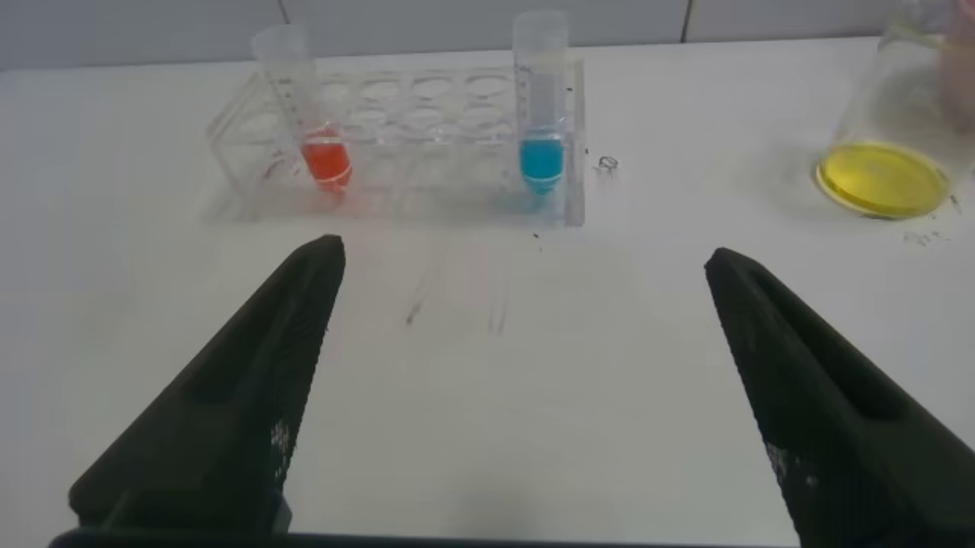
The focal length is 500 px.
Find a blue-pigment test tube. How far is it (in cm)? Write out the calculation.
Location: (540, 47)
Opposite edges: (517, 102), (564, 102)
Apparent size = 564 - 517 = 47 px
Actual size ~ 2.6 cm
Depth = focal length * actual size / apparent size = 500 * 2.6 / 47 = 27.7 cm
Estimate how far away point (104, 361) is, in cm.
30.4
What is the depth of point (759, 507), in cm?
20.8
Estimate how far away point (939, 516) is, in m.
0.060
